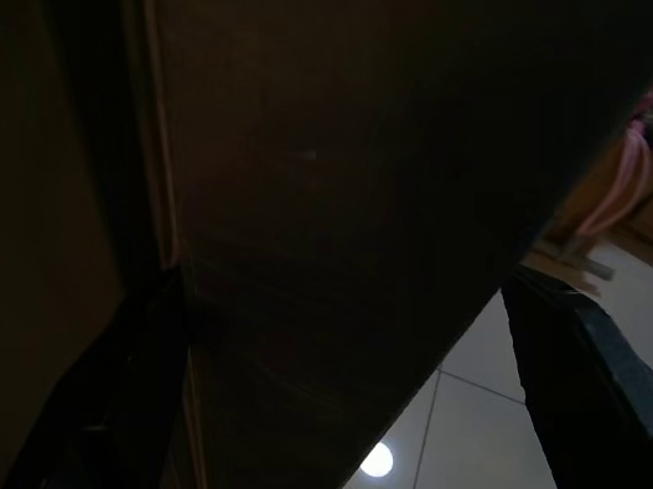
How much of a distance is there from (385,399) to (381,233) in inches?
1.83

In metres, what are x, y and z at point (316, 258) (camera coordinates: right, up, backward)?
(-0.002, -0.002, -0.085)

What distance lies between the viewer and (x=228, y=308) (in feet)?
0.316

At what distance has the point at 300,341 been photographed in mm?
101

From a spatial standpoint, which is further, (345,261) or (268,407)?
(268,407)

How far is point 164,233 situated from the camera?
86 mm

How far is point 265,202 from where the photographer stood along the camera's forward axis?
79 millimetres

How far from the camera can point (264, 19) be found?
6.2 cm

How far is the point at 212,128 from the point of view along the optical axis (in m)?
0.072

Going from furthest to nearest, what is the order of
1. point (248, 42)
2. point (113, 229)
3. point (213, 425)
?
point (213, 425) > point (113, 229) > point (248, 42)

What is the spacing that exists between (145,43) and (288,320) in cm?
5.5

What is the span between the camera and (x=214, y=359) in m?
0.108

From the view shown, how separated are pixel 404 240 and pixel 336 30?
0.033 meters

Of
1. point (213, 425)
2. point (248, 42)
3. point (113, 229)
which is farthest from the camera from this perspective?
point (213, 425)

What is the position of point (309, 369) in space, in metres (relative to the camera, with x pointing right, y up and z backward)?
(-0.004, -0.026, -0.107)

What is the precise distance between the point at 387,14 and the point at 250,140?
0.99 inches

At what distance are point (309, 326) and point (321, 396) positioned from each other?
0.025m

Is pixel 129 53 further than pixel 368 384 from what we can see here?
No

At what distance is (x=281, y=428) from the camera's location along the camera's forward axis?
0.126 meters

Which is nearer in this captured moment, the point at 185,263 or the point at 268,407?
the point at 185,263

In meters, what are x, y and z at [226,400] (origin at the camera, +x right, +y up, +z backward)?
(-0.024, -0.037, -0.120)

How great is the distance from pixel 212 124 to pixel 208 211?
1.6cm

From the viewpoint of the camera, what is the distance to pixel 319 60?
0.064 meters
